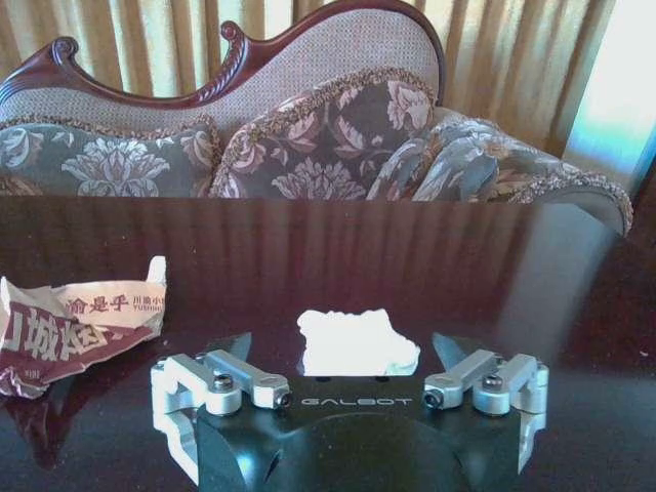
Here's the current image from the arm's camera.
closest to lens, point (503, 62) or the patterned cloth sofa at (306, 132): The patterned cloth sofa at (306, 132)
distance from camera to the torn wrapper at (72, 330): 9 inches
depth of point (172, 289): 12 inches
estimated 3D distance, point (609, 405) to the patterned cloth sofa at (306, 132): 47 inches
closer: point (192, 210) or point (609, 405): Point (609, 405)
